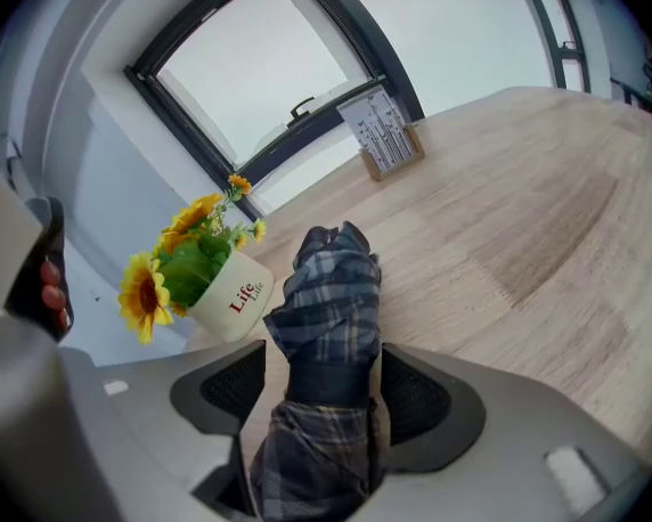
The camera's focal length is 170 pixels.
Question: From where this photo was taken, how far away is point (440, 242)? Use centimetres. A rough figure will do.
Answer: I'd say 14 centimetres.

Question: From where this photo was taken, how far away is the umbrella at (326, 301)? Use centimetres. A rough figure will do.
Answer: I'd say 9 centimetres.

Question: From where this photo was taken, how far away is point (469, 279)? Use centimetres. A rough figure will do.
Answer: I'd say 11 centimetres.

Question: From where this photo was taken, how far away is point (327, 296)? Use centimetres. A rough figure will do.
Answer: I'd say 9 centimetres.

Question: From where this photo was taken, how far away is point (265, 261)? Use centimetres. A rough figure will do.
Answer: I'd say 33 centimetres.

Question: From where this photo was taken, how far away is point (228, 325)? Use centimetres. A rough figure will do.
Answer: I'd say 19 centimetres.

